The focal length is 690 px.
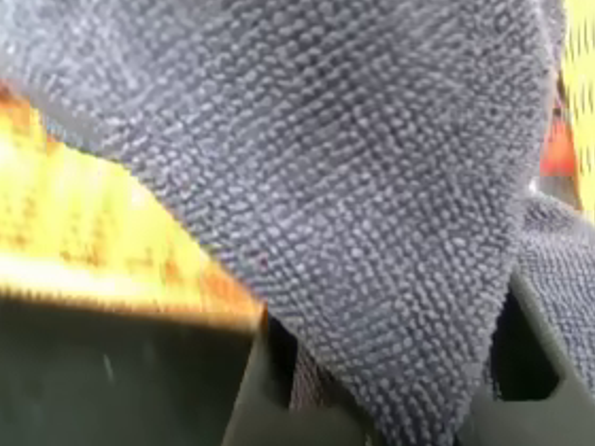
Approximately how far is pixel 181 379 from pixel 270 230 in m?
0.22

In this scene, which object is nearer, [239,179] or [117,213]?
[239,179]

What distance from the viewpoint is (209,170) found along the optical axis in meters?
0.07

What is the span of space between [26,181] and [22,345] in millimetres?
64

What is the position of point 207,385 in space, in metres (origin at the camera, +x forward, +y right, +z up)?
(0.287, -0.037, -0.067)

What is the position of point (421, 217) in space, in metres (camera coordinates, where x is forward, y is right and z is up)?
(0.073, 0.013, 0.001)

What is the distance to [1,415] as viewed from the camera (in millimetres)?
260

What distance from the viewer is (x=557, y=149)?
29.9 cm

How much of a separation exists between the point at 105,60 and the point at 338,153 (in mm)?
28

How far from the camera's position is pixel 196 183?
0.248 ft

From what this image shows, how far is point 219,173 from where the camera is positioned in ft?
0.24

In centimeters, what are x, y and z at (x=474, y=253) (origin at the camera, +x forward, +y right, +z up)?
(7.5, 2.0, -0.3)

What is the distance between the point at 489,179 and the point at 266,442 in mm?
38

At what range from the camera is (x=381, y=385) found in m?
0.08

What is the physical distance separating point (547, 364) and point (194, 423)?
22.1 centimetres

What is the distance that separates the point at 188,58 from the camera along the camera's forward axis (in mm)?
72

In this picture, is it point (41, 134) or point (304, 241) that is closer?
point (304, 241)

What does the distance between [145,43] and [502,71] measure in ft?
0.12

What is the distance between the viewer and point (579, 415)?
0.252 feet

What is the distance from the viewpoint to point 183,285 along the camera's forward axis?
28.7 centimetres

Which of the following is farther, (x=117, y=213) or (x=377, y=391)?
(x=117, y=213)
